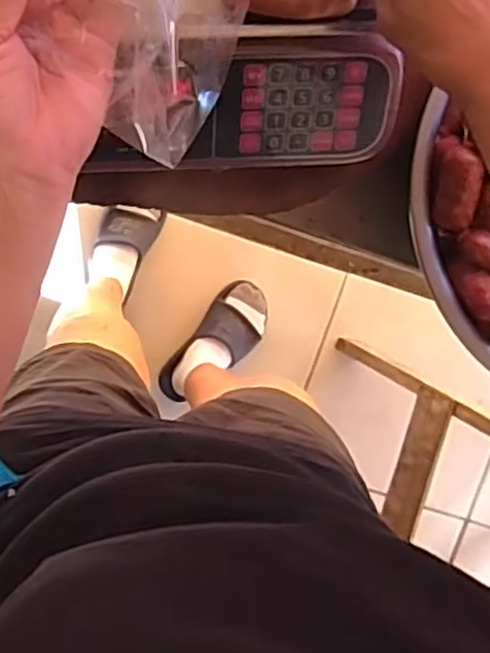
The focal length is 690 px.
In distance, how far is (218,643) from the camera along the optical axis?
25.3 cm

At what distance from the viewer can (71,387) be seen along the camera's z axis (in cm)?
63.1

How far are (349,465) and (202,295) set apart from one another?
688mm

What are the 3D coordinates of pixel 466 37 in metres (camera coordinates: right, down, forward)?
(0.116, -0.152, 0.354)

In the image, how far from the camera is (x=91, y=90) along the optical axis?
0.312m

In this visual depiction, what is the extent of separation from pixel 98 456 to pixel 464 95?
30.6 centimetres

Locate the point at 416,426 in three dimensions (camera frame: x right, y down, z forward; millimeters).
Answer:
(273, 151, 1211)

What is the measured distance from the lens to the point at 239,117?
1.578ft

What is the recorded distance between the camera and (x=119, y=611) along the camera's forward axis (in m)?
0.260

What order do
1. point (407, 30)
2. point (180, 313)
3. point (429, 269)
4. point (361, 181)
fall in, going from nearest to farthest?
point (407, 30) → point (429, 269) → point (361, 181) → point (180, 313)

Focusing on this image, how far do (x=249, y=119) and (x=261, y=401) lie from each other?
0.318 metres

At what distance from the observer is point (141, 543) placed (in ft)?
0.976

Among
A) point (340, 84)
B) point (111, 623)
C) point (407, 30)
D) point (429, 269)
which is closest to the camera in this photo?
point (111, 623)

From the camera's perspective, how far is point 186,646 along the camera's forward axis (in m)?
0.250

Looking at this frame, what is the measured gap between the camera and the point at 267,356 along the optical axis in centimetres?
134.0

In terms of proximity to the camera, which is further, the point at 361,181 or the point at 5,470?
the point at 361,181

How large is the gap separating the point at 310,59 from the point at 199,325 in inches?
34.39

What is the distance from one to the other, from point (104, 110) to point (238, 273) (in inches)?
38.81

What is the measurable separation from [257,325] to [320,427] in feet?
1.948

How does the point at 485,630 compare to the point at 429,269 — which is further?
the point at 429,269

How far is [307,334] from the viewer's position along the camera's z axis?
1.350 metres

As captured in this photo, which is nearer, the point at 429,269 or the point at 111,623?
the point at 111,623

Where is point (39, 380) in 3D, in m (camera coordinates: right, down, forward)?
(-0.193, 0.047, 0.651)
